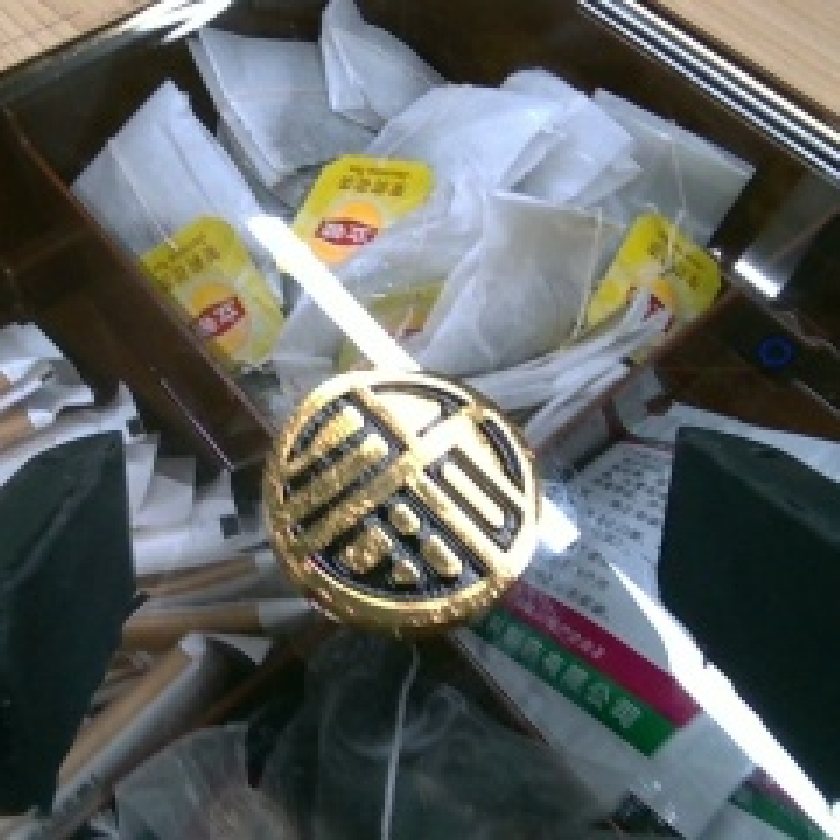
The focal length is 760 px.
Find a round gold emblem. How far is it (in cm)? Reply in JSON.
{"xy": [397, 502], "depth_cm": 8.8}
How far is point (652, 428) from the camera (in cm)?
17.2
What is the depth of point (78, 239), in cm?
18.6
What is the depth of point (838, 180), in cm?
15.3
